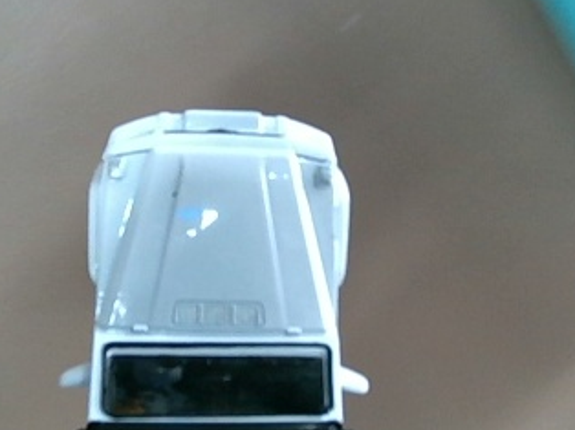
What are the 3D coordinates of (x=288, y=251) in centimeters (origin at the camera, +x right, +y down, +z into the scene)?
(0.0, 0.7, 13.7)

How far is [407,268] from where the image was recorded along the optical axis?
0.352 metres

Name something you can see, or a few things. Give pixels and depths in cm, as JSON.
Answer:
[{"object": "white jeep toy", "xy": [218, 277], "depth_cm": 13.4}]

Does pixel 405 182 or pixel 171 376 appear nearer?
pixel 171 376

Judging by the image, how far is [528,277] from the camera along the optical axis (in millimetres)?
368

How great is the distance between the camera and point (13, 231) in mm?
306

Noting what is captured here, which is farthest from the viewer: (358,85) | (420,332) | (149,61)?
(420,332)

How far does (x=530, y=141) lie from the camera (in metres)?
0.346

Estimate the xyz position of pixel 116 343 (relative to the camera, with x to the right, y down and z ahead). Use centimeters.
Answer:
(-3.1, 2.4, 12.9)

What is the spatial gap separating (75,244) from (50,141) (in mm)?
47

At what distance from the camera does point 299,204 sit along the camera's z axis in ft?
0.465

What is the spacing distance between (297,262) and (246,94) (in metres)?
0.186

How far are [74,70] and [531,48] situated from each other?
207mm

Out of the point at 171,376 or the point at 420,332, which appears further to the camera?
the point at 420,332

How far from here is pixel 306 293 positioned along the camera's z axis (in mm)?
136

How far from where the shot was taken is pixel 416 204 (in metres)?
0.343

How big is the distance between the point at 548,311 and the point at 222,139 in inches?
11.19

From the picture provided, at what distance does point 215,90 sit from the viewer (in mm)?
308
